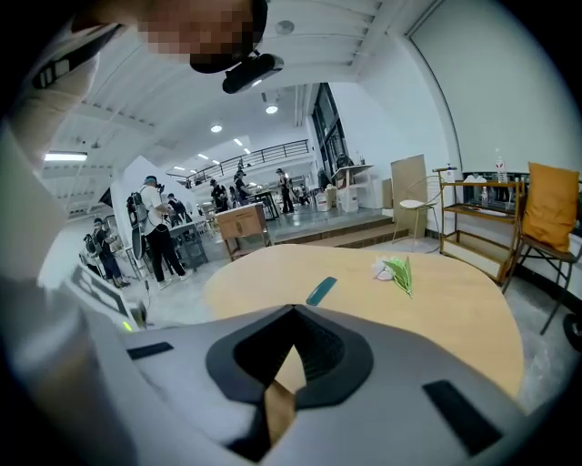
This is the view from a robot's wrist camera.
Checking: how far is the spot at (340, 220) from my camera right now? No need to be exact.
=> Close to 2.1m.
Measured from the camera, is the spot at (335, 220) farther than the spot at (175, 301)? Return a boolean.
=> true
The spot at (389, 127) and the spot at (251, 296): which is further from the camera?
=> The spot at (389, 127) lies farther out.
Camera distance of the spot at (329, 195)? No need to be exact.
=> Around 3.1m.
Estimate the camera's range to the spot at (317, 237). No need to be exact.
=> About 1.8m.
